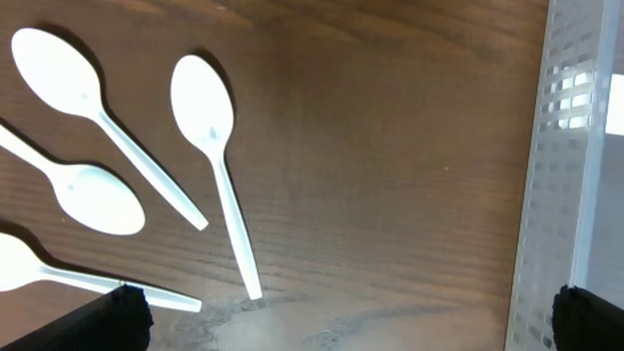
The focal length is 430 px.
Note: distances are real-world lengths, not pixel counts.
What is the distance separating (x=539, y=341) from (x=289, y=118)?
217 mm

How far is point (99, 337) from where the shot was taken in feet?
0.27

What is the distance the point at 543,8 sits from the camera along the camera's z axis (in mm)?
303

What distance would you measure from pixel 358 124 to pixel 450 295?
0.14m

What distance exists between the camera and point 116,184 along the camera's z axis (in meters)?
0.30

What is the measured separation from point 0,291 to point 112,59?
16.9cm

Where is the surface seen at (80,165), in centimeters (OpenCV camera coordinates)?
(-15.3, -0.7, 29.8)

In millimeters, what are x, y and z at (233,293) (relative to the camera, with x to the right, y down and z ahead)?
(-53, 81, 305)

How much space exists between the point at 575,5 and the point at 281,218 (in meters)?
0.24

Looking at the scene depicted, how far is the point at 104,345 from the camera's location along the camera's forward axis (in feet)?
0.28

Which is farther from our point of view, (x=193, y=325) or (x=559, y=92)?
(x=193, y=325)

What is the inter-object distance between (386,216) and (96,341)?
24.1cm

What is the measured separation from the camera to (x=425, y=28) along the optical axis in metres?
0.30

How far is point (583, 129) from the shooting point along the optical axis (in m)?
0.23

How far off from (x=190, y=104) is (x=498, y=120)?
0.22m

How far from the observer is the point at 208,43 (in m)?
0.30

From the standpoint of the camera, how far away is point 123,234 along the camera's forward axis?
0.30 m

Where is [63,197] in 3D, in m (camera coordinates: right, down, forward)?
(-0.164, 0.014, 0.298)

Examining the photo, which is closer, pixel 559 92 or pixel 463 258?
pixel 559 92

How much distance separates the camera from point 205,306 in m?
0.30
